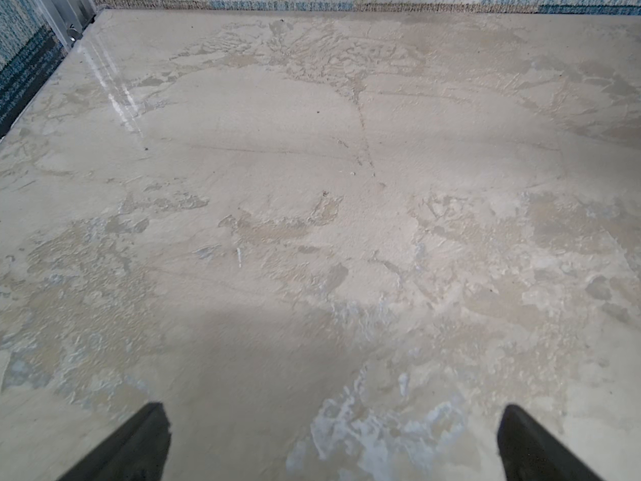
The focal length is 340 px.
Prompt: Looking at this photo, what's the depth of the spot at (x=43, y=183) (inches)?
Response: 9.0 inches

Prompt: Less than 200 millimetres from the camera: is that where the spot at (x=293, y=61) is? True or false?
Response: False

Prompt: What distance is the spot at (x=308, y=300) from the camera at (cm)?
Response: 17.9 centimetres

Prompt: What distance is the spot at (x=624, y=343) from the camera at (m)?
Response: 0.161 metres

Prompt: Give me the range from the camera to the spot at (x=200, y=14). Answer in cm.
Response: 33.9 centimetres

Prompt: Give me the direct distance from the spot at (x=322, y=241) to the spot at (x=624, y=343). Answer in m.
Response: 0.159 metres

